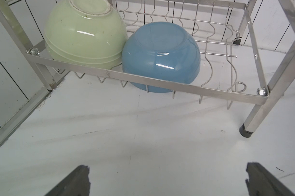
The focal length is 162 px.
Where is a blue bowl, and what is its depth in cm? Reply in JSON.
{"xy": [161, 56], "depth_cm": 18.3}
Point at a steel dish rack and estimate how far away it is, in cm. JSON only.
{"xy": [173, 83], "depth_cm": 17.6}
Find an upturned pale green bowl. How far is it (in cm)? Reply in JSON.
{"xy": [83, 31], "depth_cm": 18.4}
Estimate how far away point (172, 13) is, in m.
0.356
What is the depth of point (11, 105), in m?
0.241
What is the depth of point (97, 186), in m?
0.166
